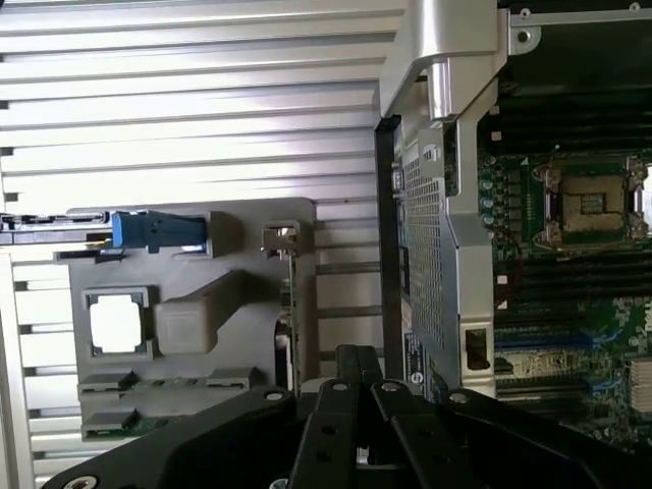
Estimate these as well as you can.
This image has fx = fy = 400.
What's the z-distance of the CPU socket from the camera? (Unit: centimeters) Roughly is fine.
33 cm
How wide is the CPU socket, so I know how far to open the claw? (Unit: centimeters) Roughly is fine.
8 cm
